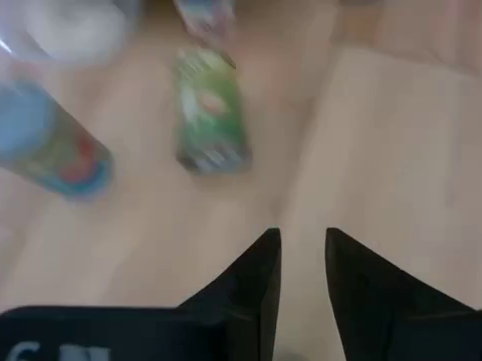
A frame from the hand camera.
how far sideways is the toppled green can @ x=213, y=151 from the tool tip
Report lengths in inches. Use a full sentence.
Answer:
The left-right offset of the toppled green can @ x=213, y=151 with respect to the end effector is 2.4 in left.
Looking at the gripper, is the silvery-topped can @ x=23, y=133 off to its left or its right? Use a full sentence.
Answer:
The silvery-topped can @ x=23, y=133 lies to the gripper's left.
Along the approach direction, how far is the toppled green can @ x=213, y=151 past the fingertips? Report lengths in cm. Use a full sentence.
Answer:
Counting only the direction the gripper points, the toppled green can @ x=213, y=151 is ahead of the jaw tips by 18.4 cm.
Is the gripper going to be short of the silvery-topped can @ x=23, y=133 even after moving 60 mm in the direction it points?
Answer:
Yep
